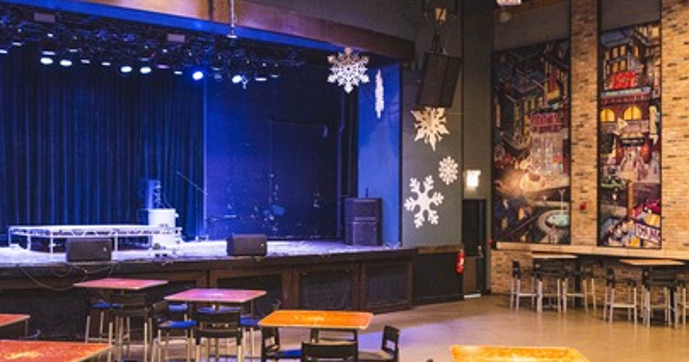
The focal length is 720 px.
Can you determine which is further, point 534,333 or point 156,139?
point 156,139

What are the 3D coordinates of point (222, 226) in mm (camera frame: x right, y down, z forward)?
(-2307, 858, 13589)

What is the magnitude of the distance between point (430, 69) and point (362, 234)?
279 centimetres

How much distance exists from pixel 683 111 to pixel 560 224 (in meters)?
2.62

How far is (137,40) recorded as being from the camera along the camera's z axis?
10073 mm

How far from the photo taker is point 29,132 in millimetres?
12320

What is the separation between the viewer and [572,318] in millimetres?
10569

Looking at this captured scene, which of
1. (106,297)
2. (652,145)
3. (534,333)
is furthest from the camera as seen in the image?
(652,145)

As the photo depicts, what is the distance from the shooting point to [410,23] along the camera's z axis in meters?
11.9

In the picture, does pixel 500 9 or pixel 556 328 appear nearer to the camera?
pixel 556 328

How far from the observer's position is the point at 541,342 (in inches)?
334

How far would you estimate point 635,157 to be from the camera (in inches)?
442

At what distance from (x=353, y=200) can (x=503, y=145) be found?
3.23 meters

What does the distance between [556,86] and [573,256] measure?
2870 mm

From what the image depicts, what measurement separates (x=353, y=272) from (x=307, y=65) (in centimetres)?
471

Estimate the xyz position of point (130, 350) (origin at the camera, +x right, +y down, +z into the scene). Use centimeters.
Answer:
(-238, 189, 793)

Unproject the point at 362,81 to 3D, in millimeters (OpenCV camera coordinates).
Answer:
(269, -1530, 11208)

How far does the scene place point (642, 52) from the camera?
441 inches

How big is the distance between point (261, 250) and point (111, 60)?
456cm

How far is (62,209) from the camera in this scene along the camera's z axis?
41.2 ft

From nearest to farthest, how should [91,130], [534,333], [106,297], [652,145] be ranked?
[106,297]
[534,333]
[652,145]
[91,130]

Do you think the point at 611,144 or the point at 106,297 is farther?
the point at 611,144

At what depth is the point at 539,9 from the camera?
12.5 metres
